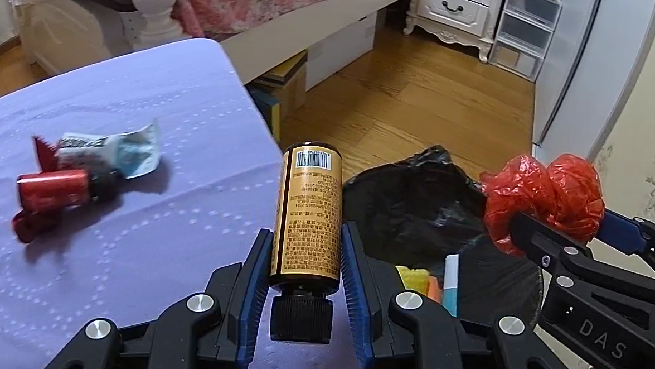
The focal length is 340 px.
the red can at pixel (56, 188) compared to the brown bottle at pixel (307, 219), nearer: the brown bottle
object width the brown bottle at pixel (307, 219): 2.2 centimeters
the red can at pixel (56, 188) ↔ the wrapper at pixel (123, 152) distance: 5.4 centimeters
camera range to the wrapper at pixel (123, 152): 20.8 centimeters
